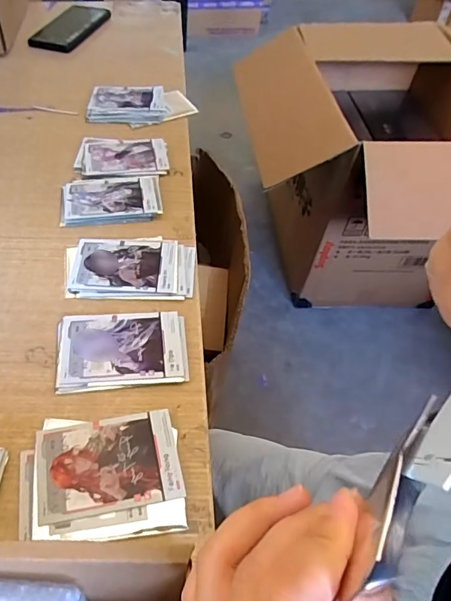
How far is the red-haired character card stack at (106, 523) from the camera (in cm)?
30.9
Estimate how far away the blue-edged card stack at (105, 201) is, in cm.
49.2
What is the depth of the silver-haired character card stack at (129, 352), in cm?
37.3
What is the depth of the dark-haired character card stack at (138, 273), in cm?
43.0
